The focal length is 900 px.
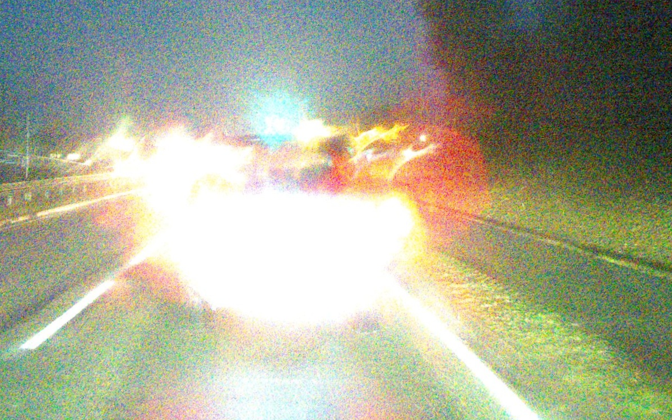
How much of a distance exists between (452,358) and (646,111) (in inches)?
610

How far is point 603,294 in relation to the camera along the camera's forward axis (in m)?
9.98

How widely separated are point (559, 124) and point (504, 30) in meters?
5.51

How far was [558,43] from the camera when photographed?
2920 centimetres

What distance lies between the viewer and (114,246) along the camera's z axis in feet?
51.3

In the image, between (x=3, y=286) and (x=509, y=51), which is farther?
(x=509, y=51)

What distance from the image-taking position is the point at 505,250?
49.2 ft

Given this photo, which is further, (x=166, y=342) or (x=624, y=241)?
(x=624, y=241)

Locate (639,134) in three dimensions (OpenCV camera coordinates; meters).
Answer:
(7.09, -1.70, 21.50)

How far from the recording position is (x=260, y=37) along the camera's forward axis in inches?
285

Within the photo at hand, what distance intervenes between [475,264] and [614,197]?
9834 mm

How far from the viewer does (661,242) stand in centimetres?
1609

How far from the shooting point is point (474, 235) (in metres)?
17.9

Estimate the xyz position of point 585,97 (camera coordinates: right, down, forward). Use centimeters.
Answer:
(681, -294, 2502)

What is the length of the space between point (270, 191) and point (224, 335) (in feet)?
4.21

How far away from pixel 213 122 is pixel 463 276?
16.4 feet

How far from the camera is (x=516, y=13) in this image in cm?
3660

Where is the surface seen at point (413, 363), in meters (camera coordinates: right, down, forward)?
(0.60, 1.14, 7.17)

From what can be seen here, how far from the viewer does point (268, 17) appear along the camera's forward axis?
702 centimetres

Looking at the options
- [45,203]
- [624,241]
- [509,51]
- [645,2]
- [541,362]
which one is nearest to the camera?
[541,362]

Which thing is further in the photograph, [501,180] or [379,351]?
[501,180]

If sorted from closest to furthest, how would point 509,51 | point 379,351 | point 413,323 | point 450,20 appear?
point 379,351, point 413,323, point 509,51, point 450,20

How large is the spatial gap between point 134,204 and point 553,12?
23753 millimetres
